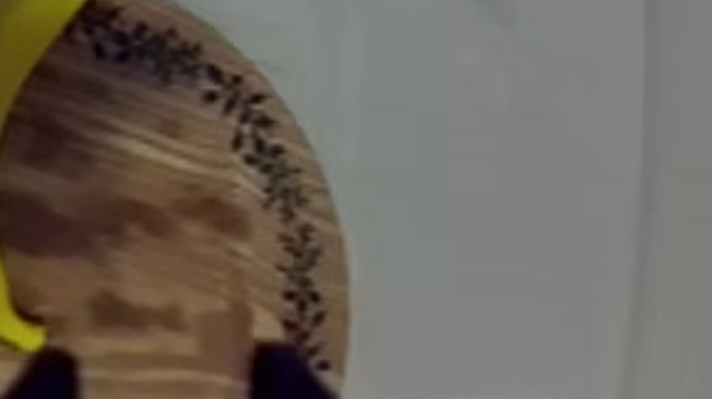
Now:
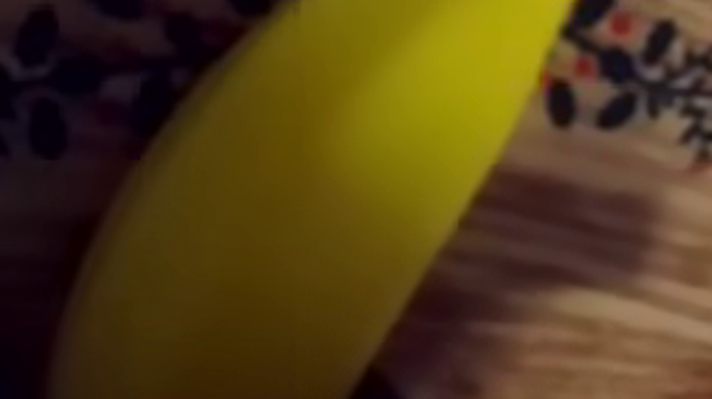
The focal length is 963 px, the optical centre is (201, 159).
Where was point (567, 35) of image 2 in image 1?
[97, 23]
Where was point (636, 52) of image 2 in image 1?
[130, 34]
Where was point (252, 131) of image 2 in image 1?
out of view
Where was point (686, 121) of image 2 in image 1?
[154, 63]
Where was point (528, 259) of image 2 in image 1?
[92, 115]
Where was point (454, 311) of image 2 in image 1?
[62, 136]
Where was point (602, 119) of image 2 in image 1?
[117, 58]
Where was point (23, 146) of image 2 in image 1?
out of view
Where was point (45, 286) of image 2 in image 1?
out of view
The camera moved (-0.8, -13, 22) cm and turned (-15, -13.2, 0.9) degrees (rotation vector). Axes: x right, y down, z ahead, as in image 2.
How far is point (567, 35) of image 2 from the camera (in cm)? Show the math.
In image 1: (97, 23)
Lens distortion: too large to triangulate
Depth ~ 12.5 cm
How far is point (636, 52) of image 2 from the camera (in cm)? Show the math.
In image 1: (130, 34)
Lens distortion: too large to triangulate
Depth ~ 12.8 cm
